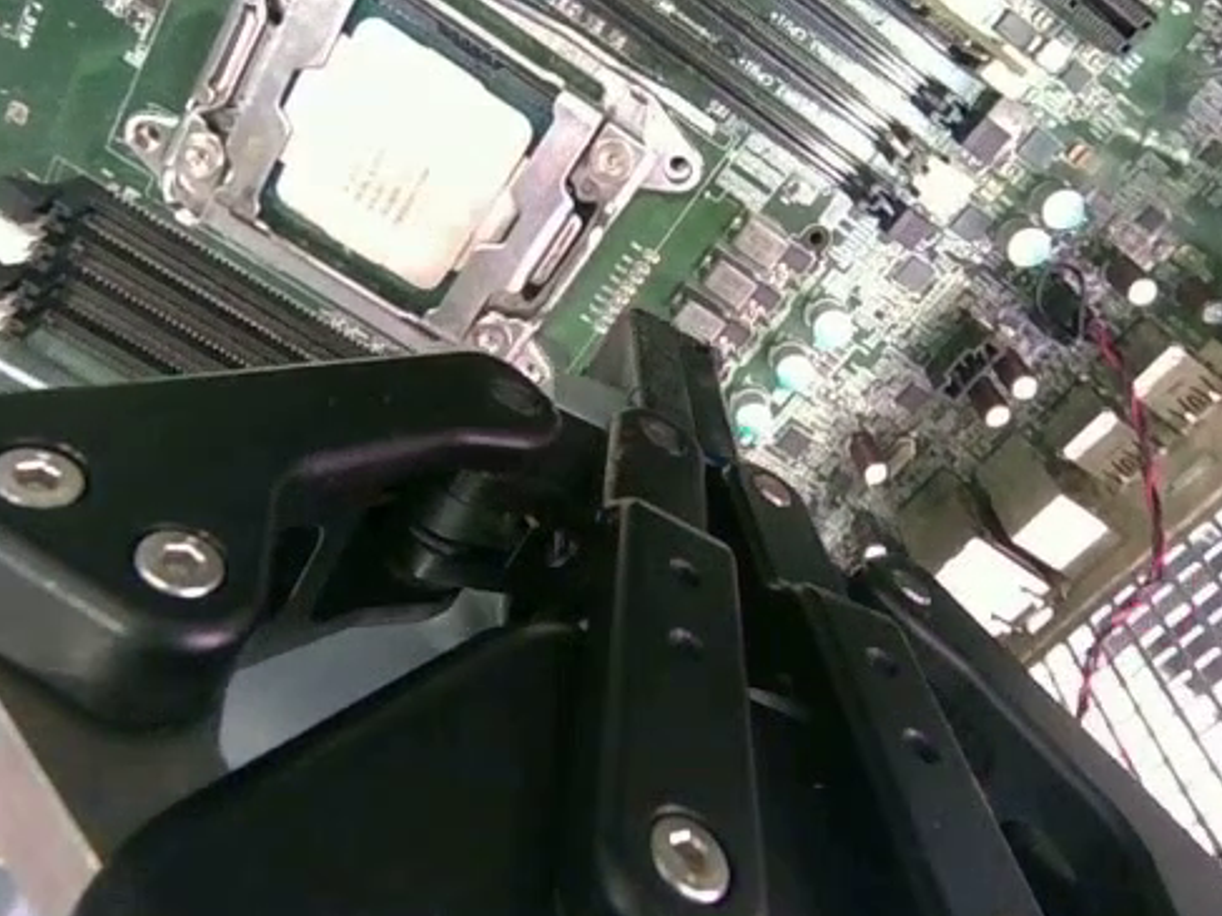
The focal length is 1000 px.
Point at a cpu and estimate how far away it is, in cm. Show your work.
Position in the image: (402, 149)
Endpoints: (296, 87), (488, 215)
Size in the image = √((488 - 296)² + (215 - 87)²) = 231 px
Physical size ≈ 4.5 cm
Distance = focal length · physical size / size in the image = 1000 · 4.5 / 231 = 19.5 cm
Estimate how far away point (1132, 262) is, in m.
0.206
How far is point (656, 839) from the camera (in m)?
0.063
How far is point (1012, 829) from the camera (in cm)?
9.8
